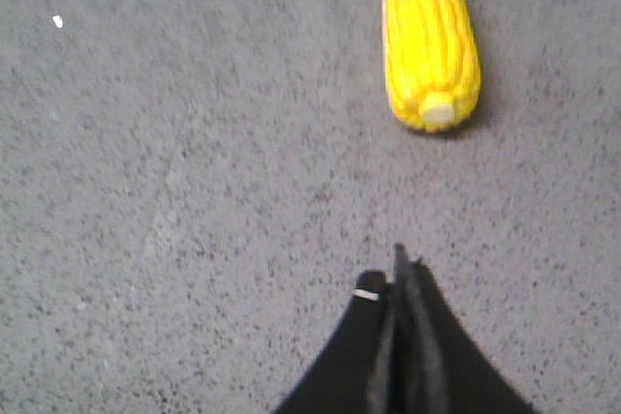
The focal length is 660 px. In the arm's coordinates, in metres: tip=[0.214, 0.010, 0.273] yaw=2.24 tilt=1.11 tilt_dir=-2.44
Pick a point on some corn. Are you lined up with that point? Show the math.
Corn: at (430, 48)
Where the gripper would land, going straight down: below the picture
Error right in the picture ~ 0.010 m
Error up in the picture ~ 0.213 m
Picture right, in the arm's axes = (cos(yaw), sin(yaw)) = (cos(2.24), sin(2.24)) = (-0.620, 0.784)
Picture up, in the arm's axes = (-sin(yaw), cos(yaw)) = (-0.784, -0.620)
Move = error right * picture right + error up * picture up = 0.010 * (-0.620, 0.784) + 0.213 * (-0.784, -0.620) = (-0.173, -0.124) m
Target = tip + move = (0.214, 0.010) + (-0.173, -0.124) = (0.041, -0.114) m
Length of the move = sqrt((-0.173)**2 + (-0.124)**2) = 0.213 m
Lined up (within 0.02 m)? 0.213 >= 0.02, so no
